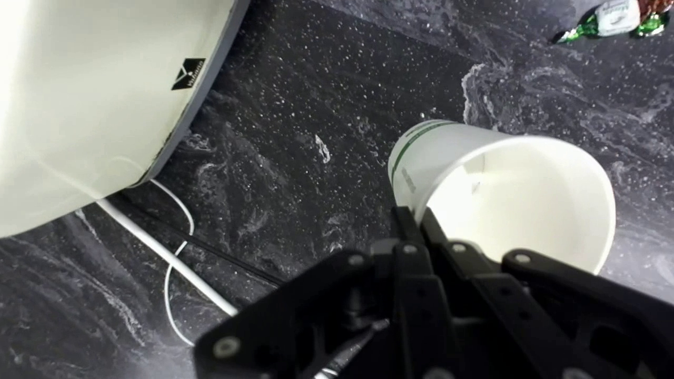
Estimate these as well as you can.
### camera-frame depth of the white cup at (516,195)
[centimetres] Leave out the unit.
20.8

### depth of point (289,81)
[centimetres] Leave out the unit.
29.2

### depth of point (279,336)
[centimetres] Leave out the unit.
8.9

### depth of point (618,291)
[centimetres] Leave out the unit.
10.5

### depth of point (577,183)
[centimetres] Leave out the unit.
17.3

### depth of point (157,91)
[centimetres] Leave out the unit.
24.2

